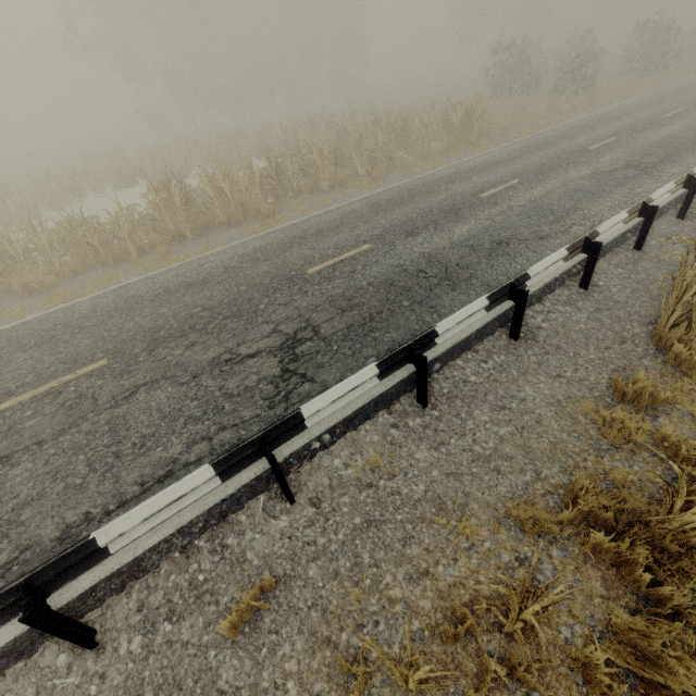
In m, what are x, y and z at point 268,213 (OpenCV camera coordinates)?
(-2.68, -4.50, 11.66)

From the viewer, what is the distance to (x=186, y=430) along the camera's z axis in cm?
459

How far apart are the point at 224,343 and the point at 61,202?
63.5 feet

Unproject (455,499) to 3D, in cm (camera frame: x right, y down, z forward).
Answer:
(111, 158, 361)

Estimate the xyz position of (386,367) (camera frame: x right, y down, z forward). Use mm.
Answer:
(460, 227, 4145)

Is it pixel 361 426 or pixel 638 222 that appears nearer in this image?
pixel 361 426

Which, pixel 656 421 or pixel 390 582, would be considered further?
pixel 656 421

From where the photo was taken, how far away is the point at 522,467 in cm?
382

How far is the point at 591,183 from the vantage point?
31.6ft

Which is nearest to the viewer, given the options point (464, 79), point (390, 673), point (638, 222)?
point (390, 673)

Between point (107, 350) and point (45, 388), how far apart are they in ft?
3.42

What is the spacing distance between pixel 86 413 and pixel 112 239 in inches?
359

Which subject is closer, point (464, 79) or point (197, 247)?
point (197, 247)

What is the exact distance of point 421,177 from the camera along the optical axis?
41.3 ft

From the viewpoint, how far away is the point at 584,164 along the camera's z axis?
10891mm

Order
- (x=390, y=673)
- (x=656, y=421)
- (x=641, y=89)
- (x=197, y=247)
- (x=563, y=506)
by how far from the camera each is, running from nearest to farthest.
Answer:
(x=390, y=673)
(x=563, y=506)
(x=656, y=421)
(x=197, y=247)
(x=641, y=89)

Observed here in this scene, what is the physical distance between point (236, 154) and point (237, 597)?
23.1 meters

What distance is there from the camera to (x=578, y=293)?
6145 mm

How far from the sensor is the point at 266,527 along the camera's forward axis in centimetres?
365

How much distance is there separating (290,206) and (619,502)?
12298mm
